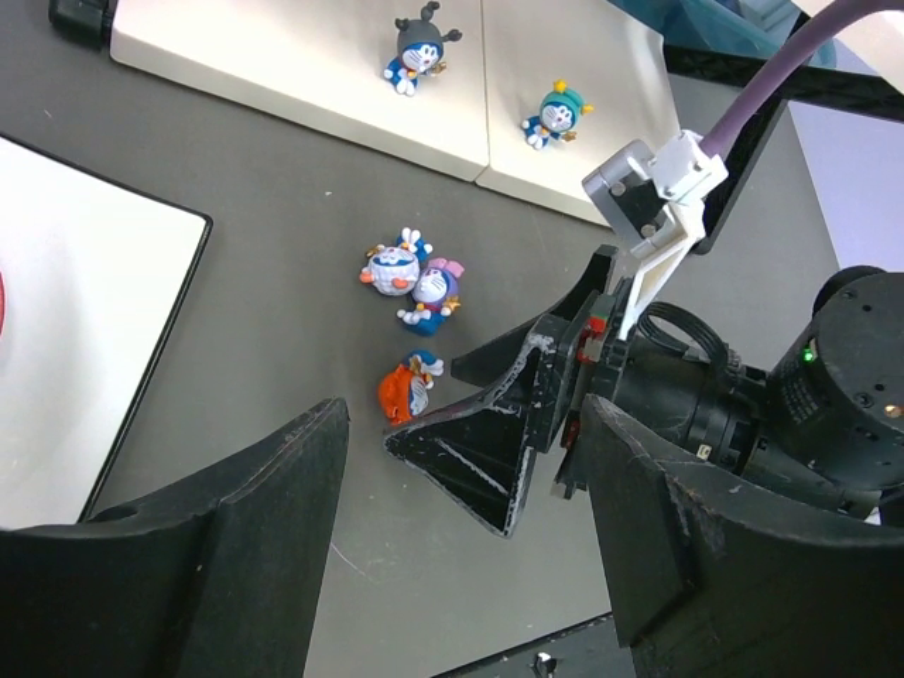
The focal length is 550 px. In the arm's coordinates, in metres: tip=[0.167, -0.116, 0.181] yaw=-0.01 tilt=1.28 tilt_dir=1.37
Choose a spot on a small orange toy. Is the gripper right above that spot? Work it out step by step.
Small orange toy: pixel (403, 389)
Spot straight below the gripper: (288, 473)
Offset right in the picture ≈ 0.051 m
Offset up in the picture ≈ 0.046 m
Picture right, in the arm's axes = (cos(yaw), sin(yaw)) = (cos(-0.01), sin(-0.01)) = (1.000, -0.010)
Picture up, in the arm's axes = (-sin(yaw), cos(yaw)) = (0.010, 1.000)
Move = offset right * picture right + offset up * picture up = 0.051 * (1.000, -0.010) + 0.046 * (0.010, 1.000) = (0.051, 0.045) m
New position = tip + move = (0.167, -0.116) + (0.051, 0.045) = (0.218, -0.071) m
Length of the move = sqrt(0.051^2 + 0.045^2) = 0.068 m
Lined up (within 0.02 m)? 0.068 >= 0.02, so no
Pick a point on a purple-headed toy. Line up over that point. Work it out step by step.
Purple-headed toy: pixel (434, 293)
Spot straight below the gripper: (288, 473)
Offset right in the picture ≈ 0.070 m
Offset up in the picture ≈ 0.110 m
Picture right, in the arm's axes = (cos(yaw), sin(yaw)) = (cos(-0.01), sin(-0.01)) = (1.000, -0.010)
Picture up, in the arm's axes = (-sin(yaw), cos(yaw)) = (0.010, 1.000)
Move = offset right * picture right + offset up * picture up = 0.070 * (1.000, -0.010) + 0.110 * (0.010, 1.000) = (0.071, 0.109) m
New position = tip + move = (0.167, -0.116) + (0.071, 0.109) = (0.238, -0.007) m
Length of the move = sqrt(0.071^2 + 0.109^2) = 0.130 m
Lined up to begin with (within 0.02 m)? 0.130 >= 0.02, so no
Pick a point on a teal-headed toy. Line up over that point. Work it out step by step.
Teal-headed toy: pixel (562, 106)
Spot straight below the gripper: (288, 473)
Offset right in the picture ≈ 0.145 m
Offset up in the picture ≈ 0.255 m
Picture right, in the arm's axes = (cos(yaw), sin(yaw)) = (cos(-0.01), sin(-0.01)) = (1.000, -0.010)
Picture up, in the arm's axes = (-sin(yaw), cos(yaw)) = (0.010, 1.000)
Move = offset right * picture right + offset up * picture up = 0.145 * (1.000, -0.010) + 0.255 * (0.010, 1.000) = (0.148, 0.254) m
New position = tip + move = (0.167, -0.116) + (0.148, 0.254) = (0.315, 0.138) m
Length of the move = sqrt(0.148^2 + 0.254^2) = 0.294 m
Lined up to begin with (within 0.02 m)? 0.294 >= 0.02, so no
